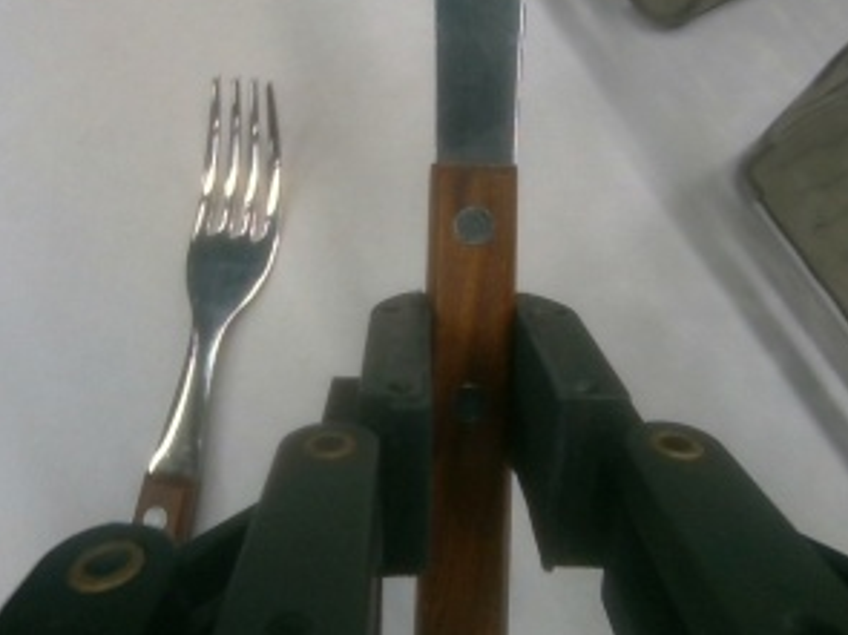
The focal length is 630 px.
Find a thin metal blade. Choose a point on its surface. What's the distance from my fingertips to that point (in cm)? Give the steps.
Where the fingertips would meet: at (462, 338), depth ≈ 11.2 cm
Thin metal blade: at (478, 119), depth ≈ 8.8 cm
Ahead = object depth − fingertip depth = 8.8 − 11.2 = -2.4 cm
Right of the fingertips ≈ 0.0 cm
Down from the fingertips ≈ -3.2 cm
Straight-line distance = √(ahead² + right² + down²) = √((-2.4)² + 0.0² + (-3.2)²) = 4.0 cm
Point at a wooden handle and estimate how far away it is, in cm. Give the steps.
Position in the image: (165, 507)
Edges: (140, 501), (194, 512)
Size in pixels = √((194 − 140)² + (512 − 501)²) = 55 px
Physical size ≈ 1.4 cm
Depth = focal length × physical size ÷ size in pixels = 630 × 1.4 ÷ 55 = 16.0 cm
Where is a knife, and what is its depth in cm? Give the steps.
Position in the image: (461, 432)
Edges: (431, 300), (512, 302)
Size in pixels = √((512 − 431)² + (302 − 300)²) = 81 px
Physical size ≈ 1.1 cm
Depth = focal length × physical size ÷ size in pixels = 630 × 1.1 ÷ 81 = 8.6 cm
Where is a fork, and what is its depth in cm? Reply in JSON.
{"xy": [234, 239], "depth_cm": 17.7}
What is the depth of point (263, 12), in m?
0.20
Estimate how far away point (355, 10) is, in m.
0.20
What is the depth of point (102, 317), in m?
0.17
